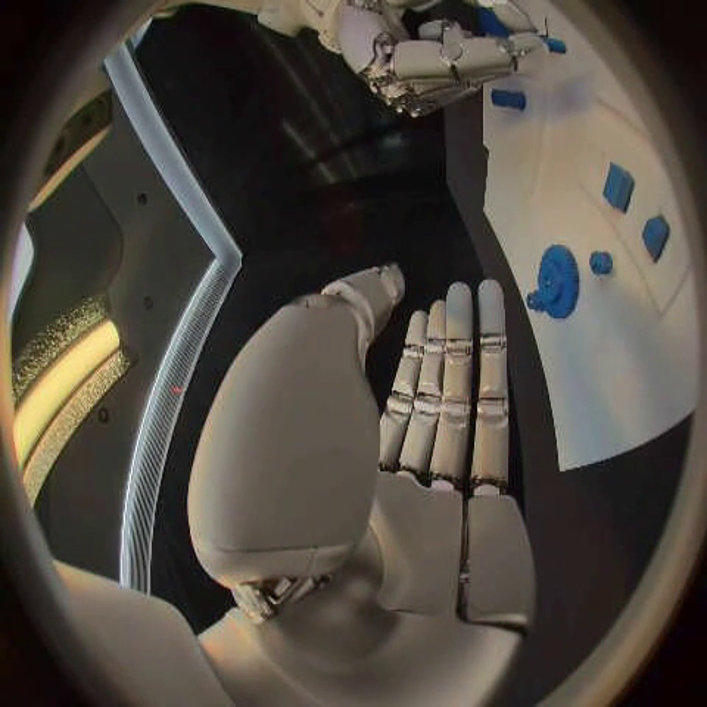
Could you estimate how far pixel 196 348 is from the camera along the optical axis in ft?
4.094

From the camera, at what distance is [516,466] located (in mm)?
271

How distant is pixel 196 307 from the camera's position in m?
1.251
